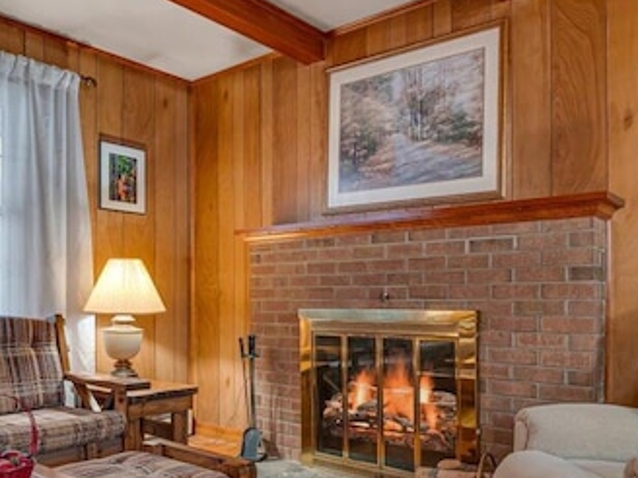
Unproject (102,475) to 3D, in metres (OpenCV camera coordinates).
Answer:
(-0.70, 0.77, 1.92)

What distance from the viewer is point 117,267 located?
3.52m

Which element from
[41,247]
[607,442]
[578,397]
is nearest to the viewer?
[607,442]

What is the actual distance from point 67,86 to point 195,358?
1.91m

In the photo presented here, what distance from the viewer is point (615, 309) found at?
8.07 ft

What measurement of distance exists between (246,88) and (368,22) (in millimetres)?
1013

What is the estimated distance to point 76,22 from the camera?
356cm

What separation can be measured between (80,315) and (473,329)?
7.67 feet

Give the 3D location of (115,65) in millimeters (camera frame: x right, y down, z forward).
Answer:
(-1291, -1097, 4067)

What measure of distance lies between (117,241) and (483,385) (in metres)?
2.52

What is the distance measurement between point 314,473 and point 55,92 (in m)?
2.63

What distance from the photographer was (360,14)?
3419 millimetres

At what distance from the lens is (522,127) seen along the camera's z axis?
2.83 m

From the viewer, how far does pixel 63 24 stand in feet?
11.8

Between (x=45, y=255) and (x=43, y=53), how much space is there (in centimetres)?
118

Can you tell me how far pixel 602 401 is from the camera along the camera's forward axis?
2.37 meters

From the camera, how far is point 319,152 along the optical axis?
143 inches

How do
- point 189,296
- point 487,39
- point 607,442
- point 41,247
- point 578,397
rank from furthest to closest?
point 189,296 > point 41,247 > point 487,39 > point 578,397 > point 607,442

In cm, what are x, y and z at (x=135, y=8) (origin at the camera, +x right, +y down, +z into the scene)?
(-97, -121, 339)

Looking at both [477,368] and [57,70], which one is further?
[57,70]

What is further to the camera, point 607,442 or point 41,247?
point 41,247

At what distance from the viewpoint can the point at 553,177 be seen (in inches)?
106

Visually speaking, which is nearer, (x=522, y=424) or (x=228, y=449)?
(x=522, y=424)
